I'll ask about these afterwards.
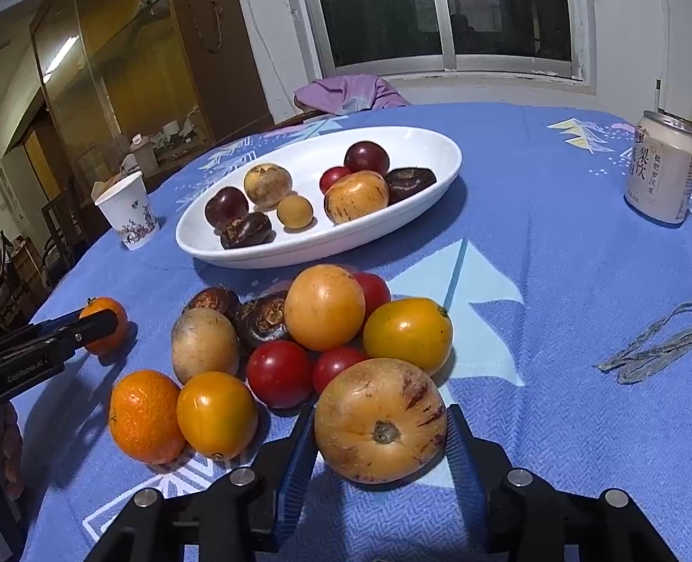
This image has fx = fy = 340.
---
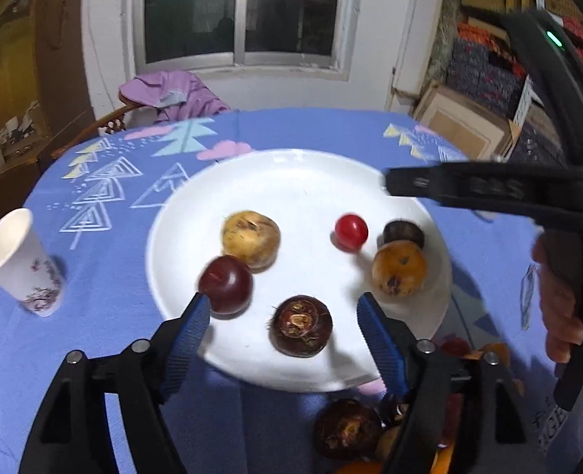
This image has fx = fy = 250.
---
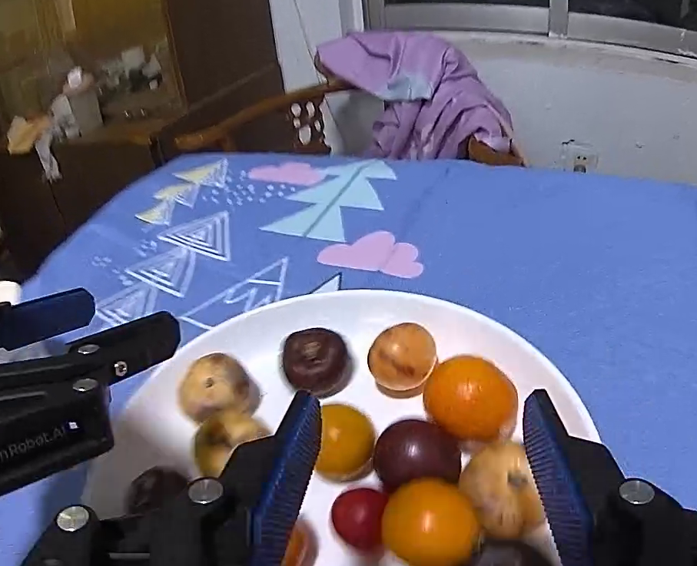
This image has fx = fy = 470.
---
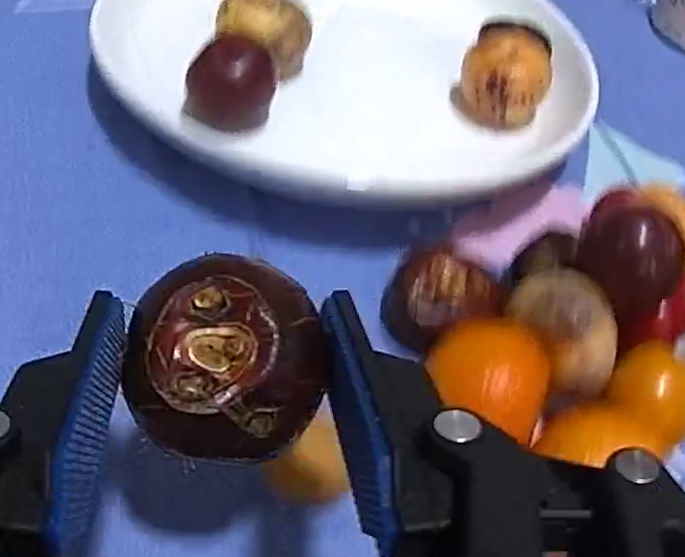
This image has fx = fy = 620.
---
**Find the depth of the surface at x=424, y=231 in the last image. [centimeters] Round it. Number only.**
25

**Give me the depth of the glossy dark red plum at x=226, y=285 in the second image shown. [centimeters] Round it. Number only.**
15

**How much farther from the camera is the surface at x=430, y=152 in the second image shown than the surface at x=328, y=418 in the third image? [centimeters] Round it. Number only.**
20

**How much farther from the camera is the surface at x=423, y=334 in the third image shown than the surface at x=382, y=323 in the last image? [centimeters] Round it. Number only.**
4

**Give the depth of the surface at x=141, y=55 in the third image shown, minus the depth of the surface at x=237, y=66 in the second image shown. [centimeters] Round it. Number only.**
26

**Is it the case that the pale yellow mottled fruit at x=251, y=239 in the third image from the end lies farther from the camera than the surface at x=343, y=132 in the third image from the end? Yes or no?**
no

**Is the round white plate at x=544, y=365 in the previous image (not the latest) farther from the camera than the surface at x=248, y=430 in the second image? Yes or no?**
yes

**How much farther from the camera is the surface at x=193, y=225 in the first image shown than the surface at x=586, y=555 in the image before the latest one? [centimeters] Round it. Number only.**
23

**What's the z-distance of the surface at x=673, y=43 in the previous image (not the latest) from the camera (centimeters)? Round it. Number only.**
91

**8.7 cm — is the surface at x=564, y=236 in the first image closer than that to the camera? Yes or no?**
no

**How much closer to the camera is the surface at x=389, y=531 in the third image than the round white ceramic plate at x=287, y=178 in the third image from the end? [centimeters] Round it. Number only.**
11

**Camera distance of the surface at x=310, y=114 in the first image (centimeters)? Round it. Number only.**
113

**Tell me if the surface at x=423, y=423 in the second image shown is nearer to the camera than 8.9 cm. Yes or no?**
yes

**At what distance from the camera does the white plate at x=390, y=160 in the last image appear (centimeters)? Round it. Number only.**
26

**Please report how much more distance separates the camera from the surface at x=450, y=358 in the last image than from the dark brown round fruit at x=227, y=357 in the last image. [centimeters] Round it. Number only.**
7

